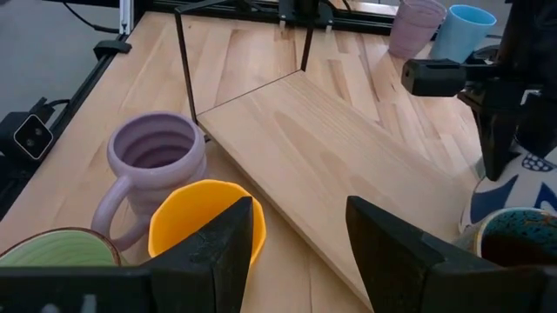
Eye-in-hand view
### How far is the surface at 471,43 from me, looking through this camera? (in m)
The surface at 471,43 sits about 0.582 m away.

### Determine whether the surface at 357,26 is located at a distance greater than 0.5 m from the camera.
Yes.

### How much distance separates the camera from the surface at 201,90? (in m)
Its depth is about 0.475 m.

### Give me the range from the camera to the surface at 215,151. (in m)
Depth: 0.391 m.

### Guess how far the surface at 499,103 is from the lens. (in m)
About 0.222 m.

### Find the distance between the surface at 295,102 and the camera. (in m)
Somewhere near 0.410 m.

### 0.53 m — is the surface at 281,243 closer than that to the camera?
Yes.

### Please determine how far apart the surface at 295,102 and the surface at 471,43 are. (in m)
roughly 0.446 m

